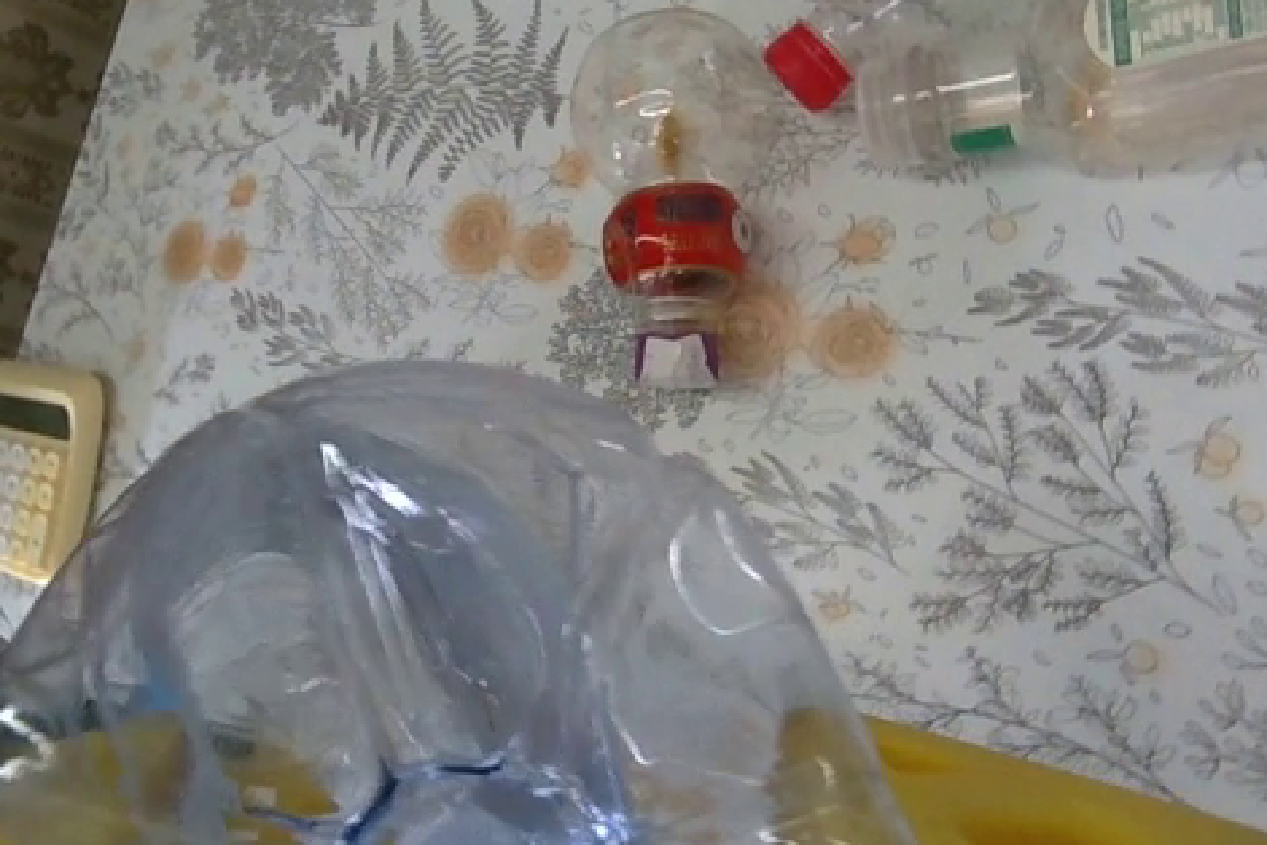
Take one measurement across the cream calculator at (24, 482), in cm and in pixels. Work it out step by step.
True size ≈ 12.8 cm
Edges: (8, 571), (46, 365)
Size in the image = √((46 - 8)² + (571 - 365)²) = 209 px
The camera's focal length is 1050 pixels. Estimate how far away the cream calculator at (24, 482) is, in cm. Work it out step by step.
Distance from the camera = focal length · true size / size in the image = 1050 · 12.8 / 209 = 64.3 cm
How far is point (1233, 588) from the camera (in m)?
0.315
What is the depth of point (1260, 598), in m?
0.311
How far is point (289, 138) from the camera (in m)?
0.594
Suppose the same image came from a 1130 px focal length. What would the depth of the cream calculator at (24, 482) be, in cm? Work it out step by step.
Distance from the camera = focal length · true size / size in the image = 1130 · 12.8 / 209 = 69.2 cm
